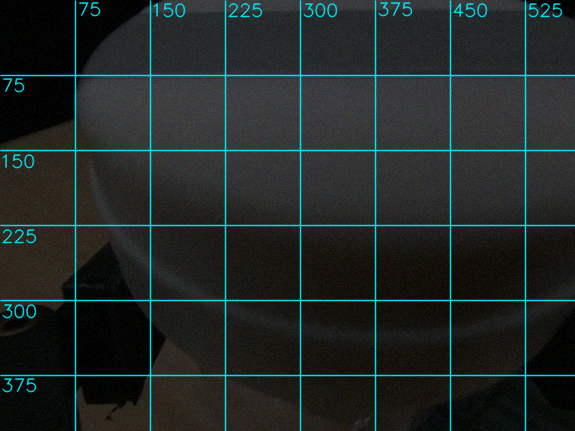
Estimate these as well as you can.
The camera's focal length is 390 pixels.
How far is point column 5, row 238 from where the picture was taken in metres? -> 0.332 metres
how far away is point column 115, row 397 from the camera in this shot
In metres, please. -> 0.072 metres
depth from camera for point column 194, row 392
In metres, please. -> 0.231 metres
